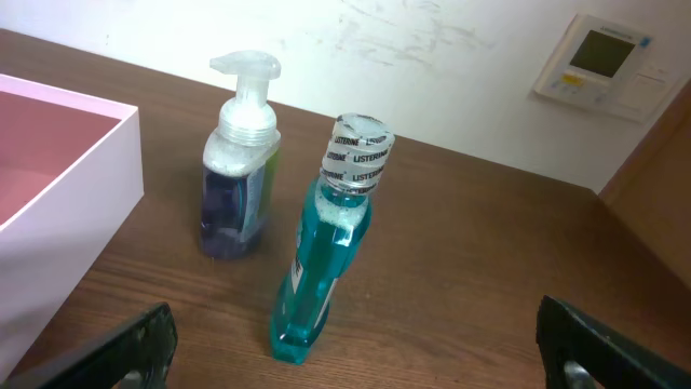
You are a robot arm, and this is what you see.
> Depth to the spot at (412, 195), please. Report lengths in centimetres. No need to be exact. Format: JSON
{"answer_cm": 48}
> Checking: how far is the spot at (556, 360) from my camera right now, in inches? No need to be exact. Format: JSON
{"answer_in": 3}
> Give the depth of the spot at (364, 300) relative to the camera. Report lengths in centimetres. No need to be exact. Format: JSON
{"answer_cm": 31}
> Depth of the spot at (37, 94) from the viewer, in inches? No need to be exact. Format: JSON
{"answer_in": 11}
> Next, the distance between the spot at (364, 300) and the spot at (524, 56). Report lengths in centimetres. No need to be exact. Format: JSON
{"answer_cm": 48}
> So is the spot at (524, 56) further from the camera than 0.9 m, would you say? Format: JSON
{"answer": false}
